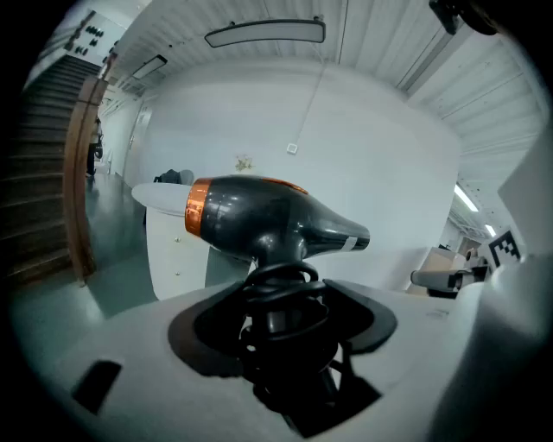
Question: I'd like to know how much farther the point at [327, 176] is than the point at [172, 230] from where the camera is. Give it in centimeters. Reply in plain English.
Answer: The point at [327, 176] is farther by 63.6 cm.

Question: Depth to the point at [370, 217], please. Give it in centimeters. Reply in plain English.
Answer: It's 110.1 cm away.

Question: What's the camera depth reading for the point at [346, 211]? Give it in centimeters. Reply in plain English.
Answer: Roughly 114.6 cm from the viewpoint.

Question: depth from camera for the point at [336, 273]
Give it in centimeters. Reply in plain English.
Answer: Its depth is about 125.5 cm.

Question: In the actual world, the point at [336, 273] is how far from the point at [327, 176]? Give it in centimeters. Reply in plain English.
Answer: About 98.8 cm.

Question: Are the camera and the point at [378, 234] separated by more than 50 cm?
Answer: Yep.

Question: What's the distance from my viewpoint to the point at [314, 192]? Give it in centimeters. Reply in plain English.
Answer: 118.5 cm.

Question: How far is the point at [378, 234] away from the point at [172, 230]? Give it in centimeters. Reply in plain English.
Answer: Just about 159.8 cm.

